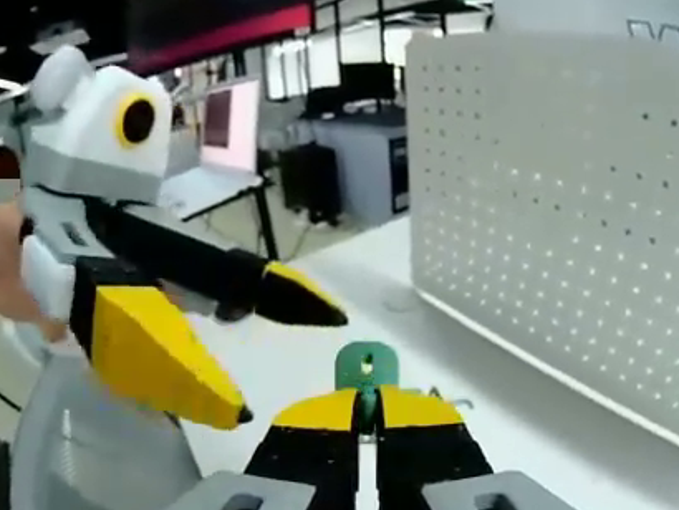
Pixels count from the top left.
Operator: What distance separates the small green hook assembly at pixel column 363, row 363 from the camera (mm)? Just the number.
Robot: 127
Operator: distance from camera to point column 499, row 83 (mm)? Just the number.
Robot: 292
Operator: Is the mounting plate at pixel column 643, row 229 farther from the camera than point column 472, row 173, or is it the other way around?
Robot: point column 472, row 173
Operator: In this picture, how far from the camera is point column 227, row 221 (mm)? Just the number.
Robot: 2961
Operator: Need depth of point column 613, row 386 from the camera. Answer in mm. Just the number.
Robot: 278
Operator: Distance from camera to point column 577, row 484: does it exceed 500 mm? Write 1 for yes and 0 for no.
Robot: 0
Operator: How much distance lies between the mounting plate at pixel column 643, row 229 and the small green hook assembly at pixel column 363, row 363, point to point (mm)? Just the number.
Robot: 270
